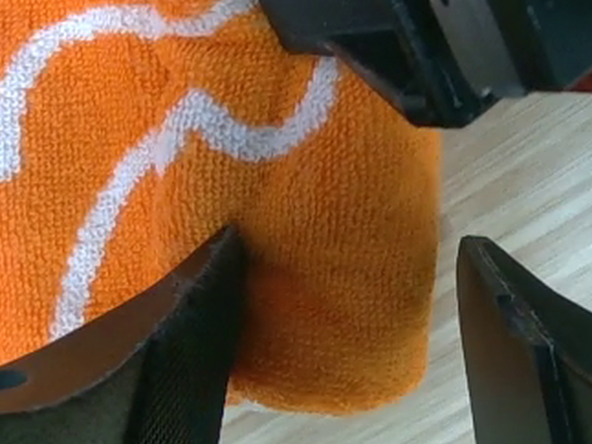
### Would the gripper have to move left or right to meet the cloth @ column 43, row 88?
Left!

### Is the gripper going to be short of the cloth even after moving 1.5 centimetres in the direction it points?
Yep

